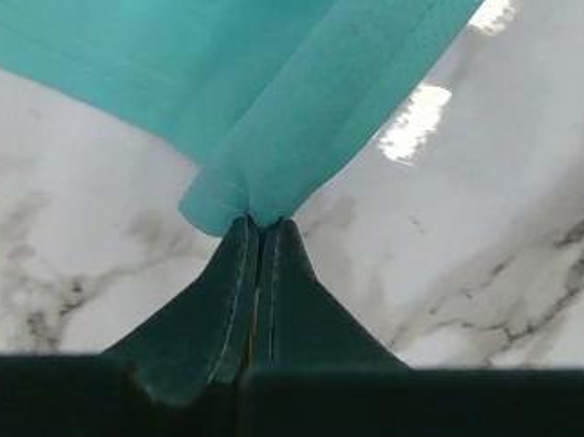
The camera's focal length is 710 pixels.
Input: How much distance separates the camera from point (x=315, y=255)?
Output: Around 0.221 meters
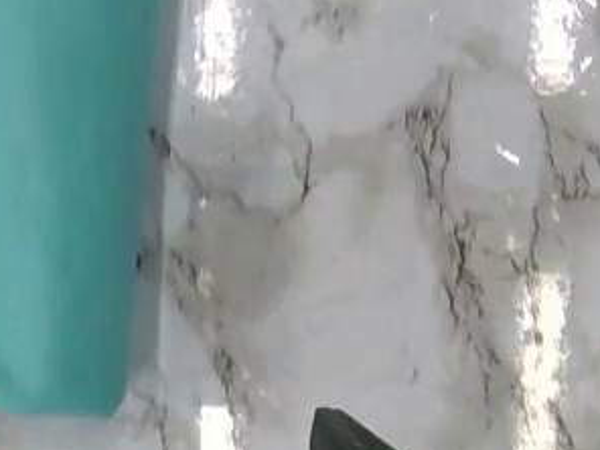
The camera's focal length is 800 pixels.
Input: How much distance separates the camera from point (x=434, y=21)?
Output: Around 0.250 meters
